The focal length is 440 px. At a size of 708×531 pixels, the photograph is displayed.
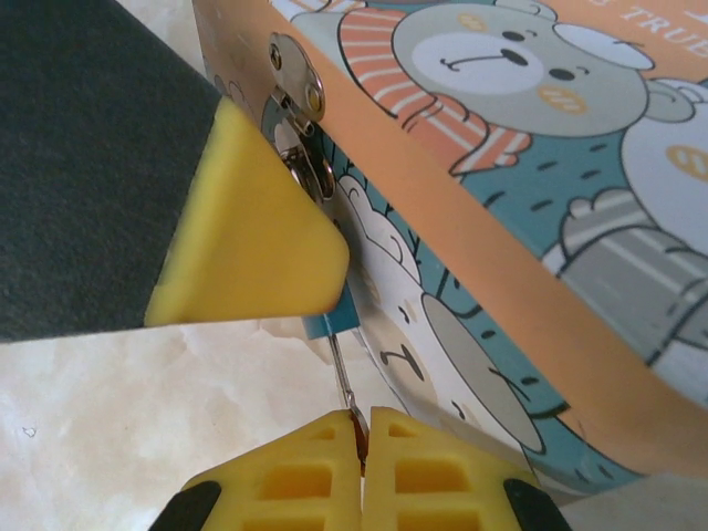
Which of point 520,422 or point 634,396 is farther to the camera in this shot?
point 520,422

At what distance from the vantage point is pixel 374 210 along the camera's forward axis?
8.1cm

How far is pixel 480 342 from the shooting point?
0.07 m

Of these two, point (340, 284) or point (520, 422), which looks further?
point (340, 284)

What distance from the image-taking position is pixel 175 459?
6.47 inches

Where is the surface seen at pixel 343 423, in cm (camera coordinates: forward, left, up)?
(8.4, 0.2, -2.9)

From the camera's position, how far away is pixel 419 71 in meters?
0.07

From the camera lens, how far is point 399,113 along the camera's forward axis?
0.199 ft

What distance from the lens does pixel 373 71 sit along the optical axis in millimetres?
67

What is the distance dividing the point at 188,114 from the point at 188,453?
0.14 metres

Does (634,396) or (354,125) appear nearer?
(634,396)

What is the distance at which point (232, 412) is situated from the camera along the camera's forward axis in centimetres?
16.7

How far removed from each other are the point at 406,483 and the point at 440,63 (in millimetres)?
69

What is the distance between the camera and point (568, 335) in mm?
48

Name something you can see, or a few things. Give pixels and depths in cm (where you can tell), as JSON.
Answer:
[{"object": "key", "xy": [345, 382]}, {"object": "padlock", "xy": [337, 321], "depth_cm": 9.2}]

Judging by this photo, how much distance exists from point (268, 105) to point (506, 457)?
0.09 m

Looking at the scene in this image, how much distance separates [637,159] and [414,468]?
57 millimetres

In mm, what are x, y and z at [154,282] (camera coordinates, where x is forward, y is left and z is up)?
(59, 27, -2)
